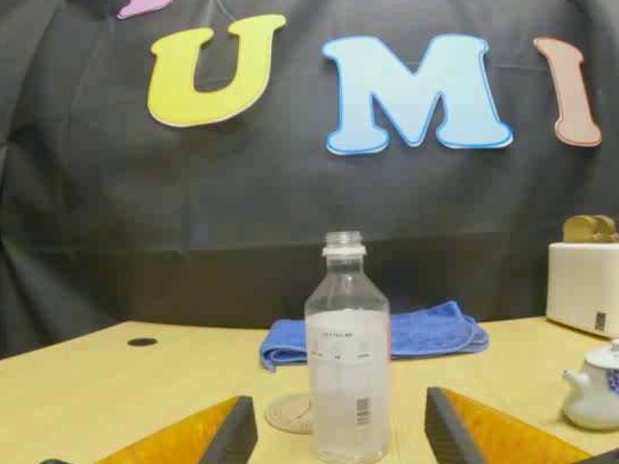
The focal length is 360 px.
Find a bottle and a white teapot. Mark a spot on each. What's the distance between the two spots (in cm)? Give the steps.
Bottle: pixel (344, 304), depth ≈ 24.4 cm
White teapot: pixel (604, 405), depth ≈ 21.5 cm
Offset across the image ≈ 25.5 cm
Depth offset = 24.4 - 21.5 = 2.9 cm
Straight-line distance = √(offset across the image² + depth offset²) = √(25.5² + 2.9²) = 25.7 cm
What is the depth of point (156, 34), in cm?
75.9
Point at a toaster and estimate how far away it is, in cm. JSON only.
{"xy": [604, 276], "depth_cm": 45.8}
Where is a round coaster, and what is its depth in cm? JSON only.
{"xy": [288, 413], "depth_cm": 34.9}
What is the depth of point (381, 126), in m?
0.68
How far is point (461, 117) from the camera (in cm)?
67.1
